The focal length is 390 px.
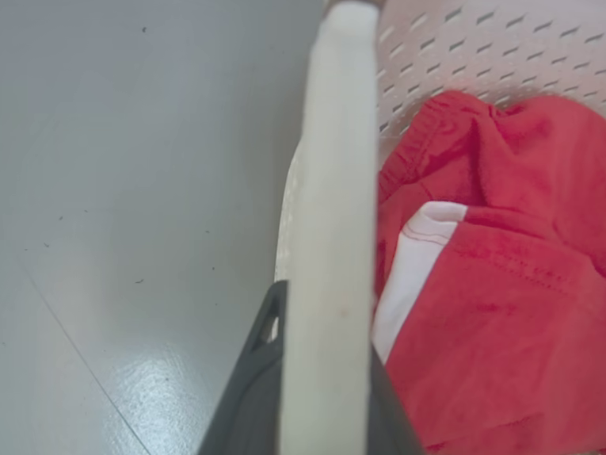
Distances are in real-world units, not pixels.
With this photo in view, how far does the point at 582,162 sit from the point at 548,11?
0.078 meters

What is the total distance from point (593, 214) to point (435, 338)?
0.106 metres

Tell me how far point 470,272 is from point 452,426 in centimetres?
6.7

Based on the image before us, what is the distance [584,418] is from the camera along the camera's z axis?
174mm

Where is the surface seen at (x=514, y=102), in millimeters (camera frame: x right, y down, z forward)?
(99, -59, 177)

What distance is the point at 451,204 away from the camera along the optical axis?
0.162 metres

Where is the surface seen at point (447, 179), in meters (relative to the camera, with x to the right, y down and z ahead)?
(0.064, -0.021, 0.170)

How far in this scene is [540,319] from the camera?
0.509 feet

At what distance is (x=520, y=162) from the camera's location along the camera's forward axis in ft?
0.527

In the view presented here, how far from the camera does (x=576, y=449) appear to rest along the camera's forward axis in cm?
18.2

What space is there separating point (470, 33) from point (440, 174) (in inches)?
2.26

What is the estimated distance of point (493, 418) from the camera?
158 millimetres

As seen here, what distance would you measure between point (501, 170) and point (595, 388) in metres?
0.115

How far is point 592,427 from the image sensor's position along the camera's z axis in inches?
6.95

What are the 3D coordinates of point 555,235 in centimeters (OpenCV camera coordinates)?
(11.1, 0.4, 16.3)

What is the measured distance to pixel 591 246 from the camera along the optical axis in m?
0.184

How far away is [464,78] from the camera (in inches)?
6.49

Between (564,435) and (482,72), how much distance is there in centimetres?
17.3
